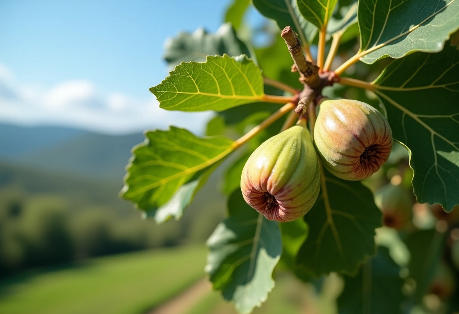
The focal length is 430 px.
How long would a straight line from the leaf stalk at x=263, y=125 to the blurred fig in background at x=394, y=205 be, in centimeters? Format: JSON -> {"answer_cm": 16.0}
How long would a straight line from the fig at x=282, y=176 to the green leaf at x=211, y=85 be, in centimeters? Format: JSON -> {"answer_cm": 7.8}
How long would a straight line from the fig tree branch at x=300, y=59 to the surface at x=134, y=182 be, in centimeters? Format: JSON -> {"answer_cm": 15.7}
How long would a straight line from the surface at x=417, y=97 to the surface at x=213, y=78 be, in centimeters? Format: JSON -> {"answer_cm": 11.9}
